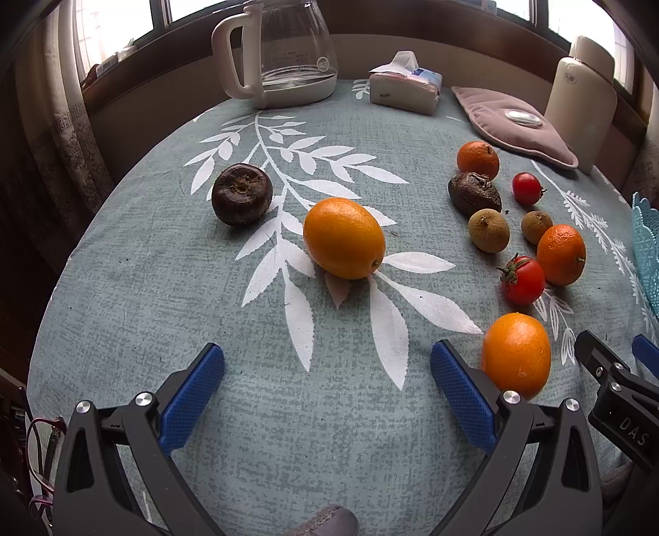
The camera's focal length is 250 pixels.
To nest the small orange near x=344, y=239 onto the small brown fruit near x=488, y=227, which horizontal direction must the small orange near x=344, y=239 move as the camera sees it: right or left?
right
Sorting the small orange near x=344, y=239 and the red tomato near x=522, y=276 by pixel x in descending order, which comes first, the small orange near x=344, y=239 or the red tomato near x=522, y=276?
the red tomato
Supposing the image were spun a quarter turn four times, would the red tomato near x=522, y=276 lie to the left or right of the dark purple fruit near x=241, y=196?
right
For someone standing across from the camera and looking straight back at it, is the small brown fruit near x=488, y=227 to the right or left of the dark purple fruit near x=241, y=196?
left
